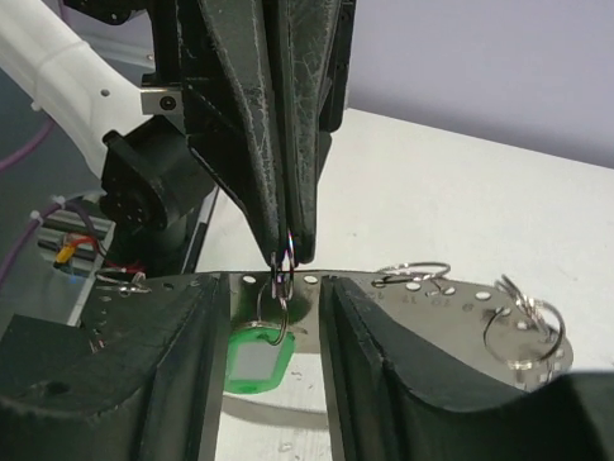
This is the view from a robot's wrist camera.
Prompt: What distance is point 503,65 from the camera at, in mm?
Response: approximately 654 mm

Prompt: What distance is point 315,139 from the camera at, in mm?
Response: approximately 150 mm

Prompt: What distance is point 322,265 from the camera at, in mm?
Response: approximately 548 mm

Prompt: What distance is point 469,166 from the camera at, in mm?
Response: approximately 678 mm

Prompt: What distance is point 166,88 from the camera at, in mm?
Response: approximately 202 mm

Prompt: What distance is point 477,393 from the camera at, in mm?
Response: approximately 73 mm

